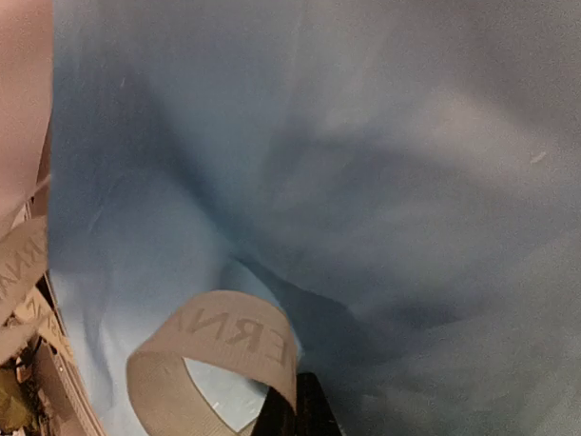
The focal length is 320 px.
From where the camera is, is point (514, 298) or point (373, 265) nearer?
point (514, 298)

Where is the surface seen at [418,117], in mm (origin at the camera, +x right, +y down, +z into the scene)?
(45, -35, 104)

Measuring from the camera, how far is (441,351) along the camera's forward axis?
0.09 m

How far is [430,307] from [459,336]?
0.048 ft

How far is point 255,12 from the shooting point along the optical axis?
0.13 meters

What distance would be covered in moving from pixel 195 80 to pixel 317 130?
75 mm

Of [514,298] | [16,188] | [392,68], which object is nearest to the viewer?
[514,298]

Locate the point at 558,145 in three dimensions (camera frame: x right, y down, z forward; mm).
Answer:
(86, -23, 76)

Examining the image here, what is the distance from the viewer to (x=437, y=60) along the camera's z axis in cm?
10.0

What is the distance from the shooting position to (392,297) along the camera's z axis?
10.5 cm

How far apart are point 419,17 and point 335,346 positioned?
0.423ft

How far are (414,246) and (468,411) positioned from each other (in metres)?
0.06

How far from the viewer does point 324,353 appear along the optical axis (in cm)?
11.2

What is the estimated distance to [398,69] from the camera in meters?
0.11

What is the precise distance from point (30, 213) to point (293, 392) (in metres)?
0.64

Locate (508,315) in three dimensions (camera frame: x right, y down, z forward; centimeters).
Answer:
(7.0, 3.2, 8.4)

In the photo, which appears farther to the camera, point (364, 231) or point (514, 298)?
point (364, 231)

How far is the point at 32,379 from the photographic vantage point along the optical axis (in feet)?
1.90

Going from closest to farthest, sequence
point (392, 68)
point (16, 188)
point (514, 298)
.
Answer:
point (514, 298) < point (392, 68) < point (16, 188)

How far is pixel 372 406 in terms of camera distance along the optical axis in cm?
10.0

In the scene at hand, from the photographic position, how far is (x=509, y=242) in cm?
8.7

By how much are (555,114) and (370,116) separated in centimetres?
6.7

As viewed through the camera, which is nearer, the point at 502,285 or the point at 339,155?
the point at 502,285
